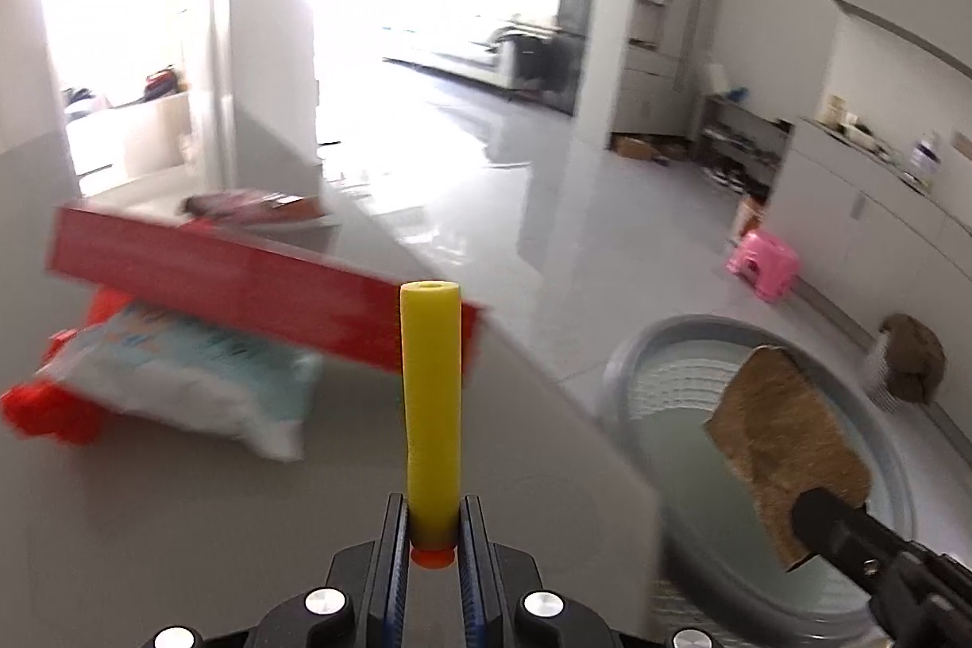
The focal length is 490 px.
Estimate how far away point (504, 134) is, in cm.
309.7
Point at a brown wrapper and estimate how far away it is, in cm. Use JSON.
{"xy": [251, 206], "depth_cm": 32.1}
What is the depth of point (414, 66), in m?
4.91
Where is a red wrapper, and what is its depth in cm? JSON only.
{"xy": [44, 412], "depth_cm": 15.1}
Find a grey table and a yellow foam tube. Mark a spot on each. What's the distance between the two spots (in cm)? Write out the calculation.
Grey table: at (36, 571), depth ≈ 14.5 cm
Yellow foam tube: at (430, 404), depth ≈ 10.2 cm
Gap in the image plane ≈ 18.4 cm
Depth gap = 14.5 - 10.2 = 4.3 cm
Distance = √(gap in the image plane² + depth gap²) = √(18.4² + 4.3²) = 18.9 cm
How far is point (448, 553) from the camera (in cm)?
11.4
